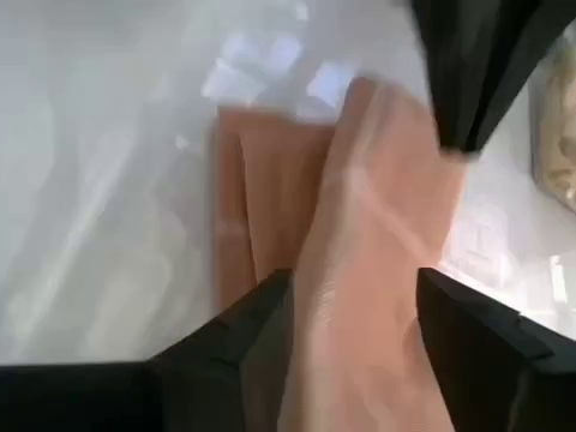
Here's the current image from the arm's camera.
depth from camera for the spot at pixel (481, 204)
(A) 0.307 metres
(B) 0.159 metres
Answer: (A) 0.307 metres
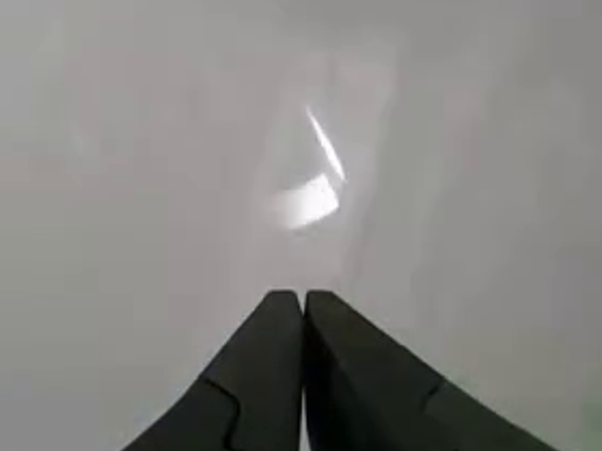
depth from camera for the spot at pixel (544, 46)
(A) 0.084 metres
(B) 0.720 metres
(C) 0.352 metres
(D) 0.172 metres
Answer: (C) 0.352 metres
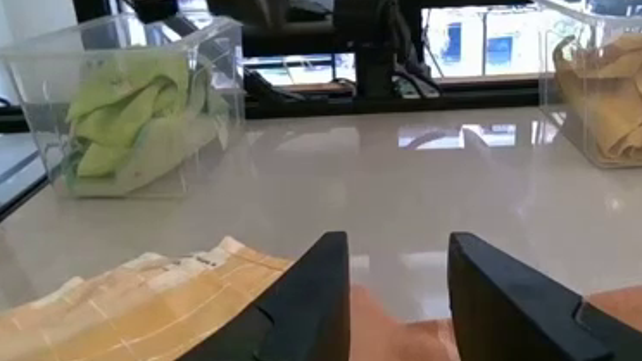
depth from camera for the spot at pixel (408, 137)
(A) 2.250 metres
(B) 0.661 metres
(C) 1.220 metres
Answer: (B) 0.661 metres
